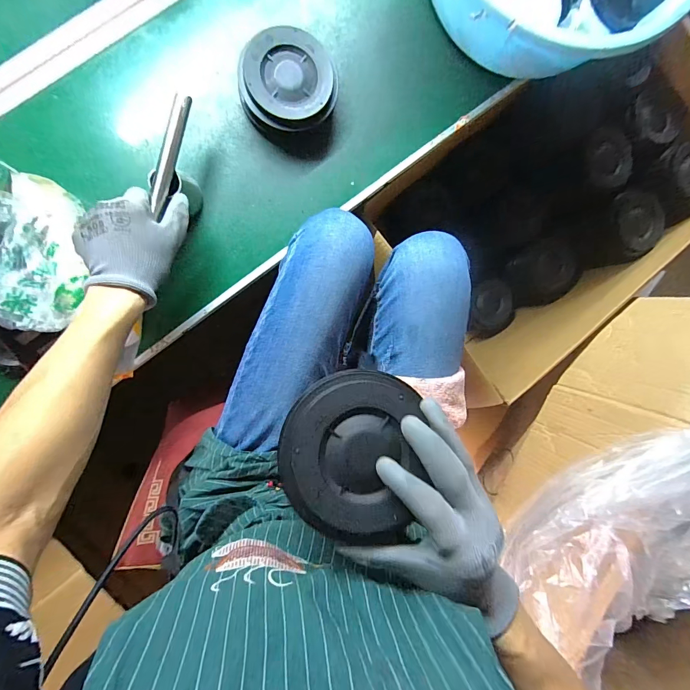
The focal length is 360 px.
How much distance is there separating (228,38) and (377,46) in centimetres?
20.4

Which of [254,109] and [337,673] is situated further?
[254,109]

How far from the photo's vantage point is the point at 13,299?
35.0cm

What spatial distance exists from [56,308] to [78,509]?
2.711 ft

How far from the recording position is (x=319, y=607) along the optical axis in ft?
0.779

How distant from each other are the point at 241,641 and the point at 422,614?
5.26 inches

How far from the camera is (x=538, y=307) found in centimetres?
87.2

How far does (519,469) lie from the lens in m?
0.644

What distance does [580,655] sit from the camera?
452mm

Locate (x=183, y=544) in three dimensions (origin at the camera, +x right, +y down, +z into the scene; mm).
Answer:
(-184, 226, 414)

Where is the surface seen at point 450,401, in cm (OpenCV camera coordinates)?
(12.8, 6.8, 44.3)

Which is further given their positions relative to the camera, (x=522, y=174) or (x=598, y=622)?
(x=522, y=174)

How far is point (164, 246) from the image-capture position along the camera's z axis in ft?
1.311

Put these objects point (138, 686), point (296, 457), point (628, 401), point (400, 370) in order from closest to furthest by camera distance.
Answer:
point (138, 686), point (296, 457), point (400, 370), point (628, 401)

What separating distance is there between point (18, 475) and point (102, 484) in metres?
0.936

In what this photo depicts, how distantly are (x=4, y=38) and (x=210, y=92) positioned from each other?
33.9 centimetres

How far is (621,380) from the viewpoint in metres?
0.574

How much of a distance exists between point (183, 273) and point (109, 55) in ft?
0.956

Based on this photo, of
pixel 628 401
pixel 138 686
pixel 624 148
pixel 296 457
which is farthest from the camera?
pixel 624 148

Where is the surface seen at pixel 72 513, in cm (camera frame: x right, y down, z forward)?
(-69.4, 42.8, 92.8)

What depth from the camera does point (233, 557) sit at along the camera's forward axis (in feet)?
0.966

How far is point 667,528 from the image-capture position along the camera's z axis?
43.7 cm

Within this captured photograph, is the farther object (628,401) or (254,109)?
(628,401)
